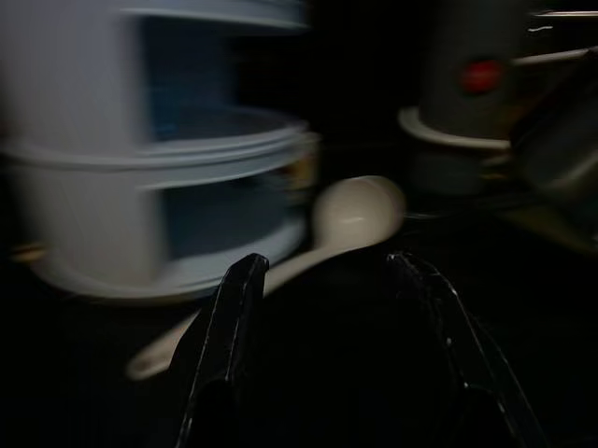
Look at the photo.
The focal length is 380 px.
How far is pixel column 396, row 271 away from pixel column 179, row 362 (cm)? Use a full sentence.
The direct distance between pixel column 396, row 271 and pixel column 179, row 362 works out to 6 centimetres.

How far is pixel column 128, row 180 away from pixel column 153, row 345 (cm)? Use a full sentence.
The direct distance between pixel column 128, row 180 and pixel column 153, row 345 works out to 11 centimetres.

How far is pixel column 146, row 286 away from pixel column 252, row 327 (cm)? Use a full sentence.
The direct distance between pixel column 146, row 286 and pixel column 252, row 327 works out to 22 centimetres.

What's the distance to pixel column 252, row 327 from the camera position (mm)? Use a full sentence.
The range from the camera to pixel column 252, row 327 is 76 millimetres.

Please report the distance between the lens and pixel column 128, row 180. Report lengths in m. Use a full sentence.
From the lens, pixel column 128, row 180 is about 0.24 metres away.

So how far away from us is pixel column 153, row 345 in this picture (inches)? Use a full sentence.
Along the camera's viewing axis, pixel column 153, row 345 is 10 inches out.

